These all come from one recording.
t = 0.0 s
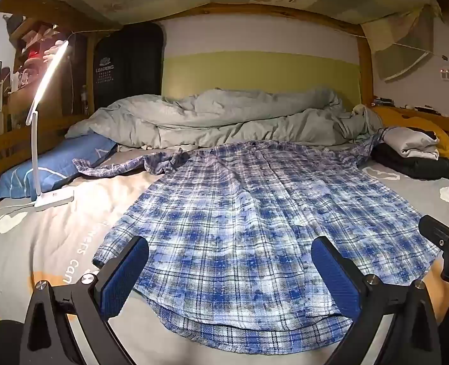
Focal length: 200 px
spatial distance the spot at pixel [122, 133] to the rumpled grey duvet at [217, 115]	19.3 inches
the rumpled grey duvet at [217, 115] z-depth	32.7 inches
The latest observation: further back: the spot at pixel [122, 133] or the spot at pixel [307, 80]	the spot at pixel [307, 80]
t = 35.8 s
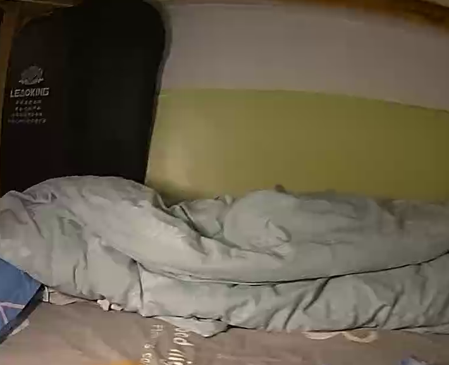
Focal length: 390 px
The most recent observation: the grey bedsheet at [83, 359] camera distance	23.0 inches
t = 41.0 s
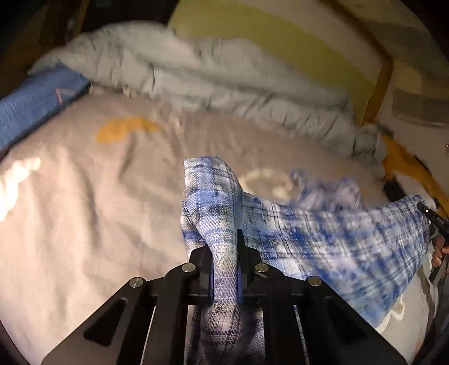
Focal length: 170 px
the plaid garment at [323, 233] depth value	6.8 inches
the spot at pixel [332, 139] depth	23.3 inches
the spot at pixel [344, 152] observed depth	24.6 inches
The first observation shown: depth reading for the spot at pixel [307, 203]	14.0 inches
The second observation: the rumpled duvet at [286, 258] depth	29.4 inches
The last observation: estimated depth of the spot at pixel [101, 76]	14.5 inches
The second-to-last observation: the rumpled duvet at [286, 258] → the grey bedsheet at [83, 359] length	16.8 inches
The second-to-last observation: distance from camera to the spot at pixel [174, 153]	45.5 inches
